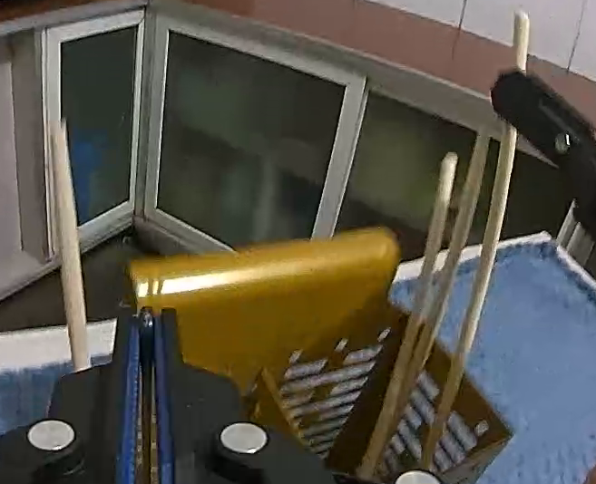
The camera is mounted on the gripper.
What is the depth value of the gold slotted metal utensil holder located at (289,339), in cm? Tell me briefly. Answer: I'd estimate 21.7 cm.
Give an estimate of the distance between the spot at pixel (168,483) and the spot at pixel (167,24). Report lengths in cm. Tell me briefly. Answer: 126.6 cm
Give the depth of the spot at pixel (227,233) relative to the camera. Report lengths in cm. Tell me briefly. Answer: Around 143.5 cm.
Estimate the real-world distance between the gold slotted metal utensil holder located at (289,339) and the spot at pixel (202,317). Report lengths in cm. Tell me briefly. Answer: Just about 4.4 cm.
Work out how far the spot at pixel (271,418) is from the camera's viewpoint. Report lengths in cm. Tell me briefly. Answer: Roughly 21.7 cm from the viewpoint.
